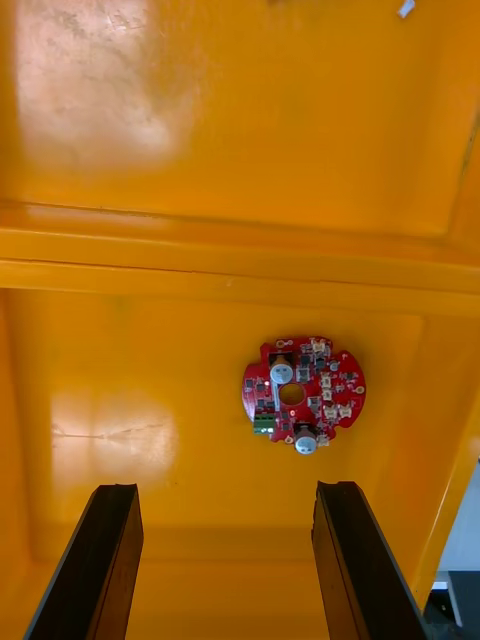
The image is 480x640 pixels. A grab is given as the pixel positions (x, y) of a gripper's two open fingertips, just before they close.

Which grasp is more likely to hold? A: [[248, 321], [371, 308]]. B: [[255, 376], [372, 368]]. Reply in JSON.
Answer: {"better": "B", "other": "misses"}

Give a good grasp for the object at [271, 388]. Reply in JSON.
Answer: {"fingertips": [[252, 372], [369, 360]]}

